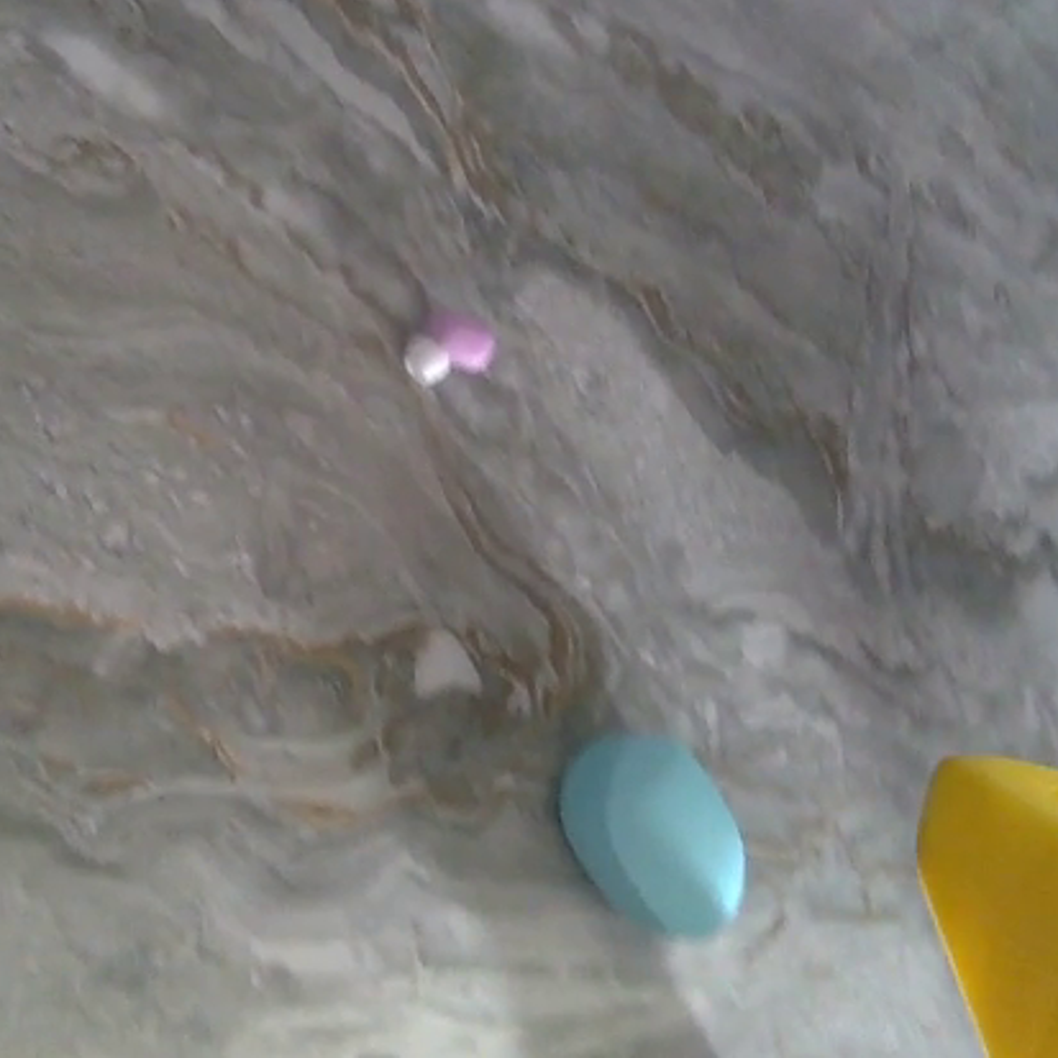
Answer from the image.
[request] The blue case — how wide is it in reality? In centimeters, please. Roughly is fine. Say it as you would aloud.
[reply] four centimetres
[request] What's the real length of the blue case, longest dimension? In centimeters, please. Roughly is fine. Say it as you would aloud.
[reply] six centimetres
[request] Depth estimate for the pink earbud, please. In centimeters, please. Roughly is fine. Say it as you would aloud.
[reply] twenty-nine centimetres
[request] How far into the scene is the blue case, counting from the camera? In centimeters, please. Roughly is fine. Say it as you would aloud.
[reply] twenty-seven centimetres
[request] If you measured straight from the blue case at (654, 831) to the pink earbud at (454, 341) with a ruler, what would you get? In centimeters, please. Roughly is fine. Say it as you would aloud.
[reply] fourteen centimetres
